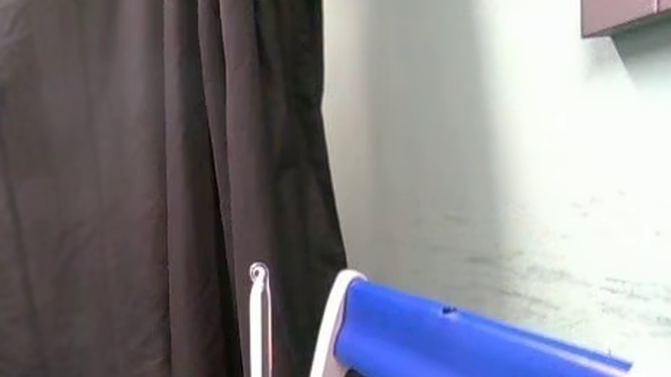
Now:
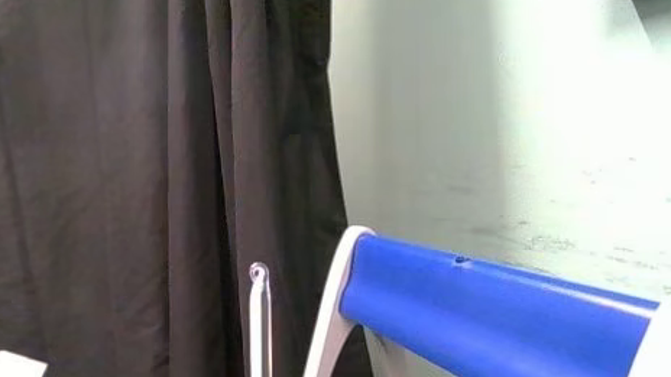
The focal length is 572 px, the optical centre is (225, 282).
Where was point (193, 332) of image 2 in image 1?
[195, 365]
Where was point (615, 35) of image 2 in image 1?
[597, 74]
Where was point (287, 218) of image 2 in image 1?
[285, 252]
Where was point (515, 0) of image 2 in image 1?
[501, 37]
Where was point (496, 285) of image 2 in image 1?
[480, 338]
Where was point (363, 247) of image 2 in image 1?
[355, 293]
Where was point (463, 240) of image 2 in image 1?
[460, 270]
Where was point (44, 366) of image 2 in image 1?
out of view
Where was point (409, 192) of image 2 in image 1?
[406, 221]
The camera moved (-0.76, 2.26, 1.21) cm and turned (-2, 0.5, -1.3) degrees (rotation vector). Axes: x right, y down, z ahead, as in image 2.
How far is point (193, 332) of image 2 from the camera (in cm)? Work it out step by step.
Match in image 1: (195, 365)
Lens distortion: small
Without the rotation = (195, 365) rotated by (2, -0.5, 1.3) degrees = (188, 344)
Parallax in y = 344 - 332 = 12 px
Pixels from centre = 344 - 282 = 62 px
Depth = (focal length * move down - pixels from centre * move ahead) / parallax = (572 * 2.26 - 62 * 1.21) / 12 = (1292.72 - 75.02) / 12 = 1217.7 / 12 = 101.5 cm
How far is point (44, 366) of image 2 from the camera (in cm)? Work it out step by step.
Match in image 1: out of view, so can't triangulate
Estimated depth ~ 26.2 cm
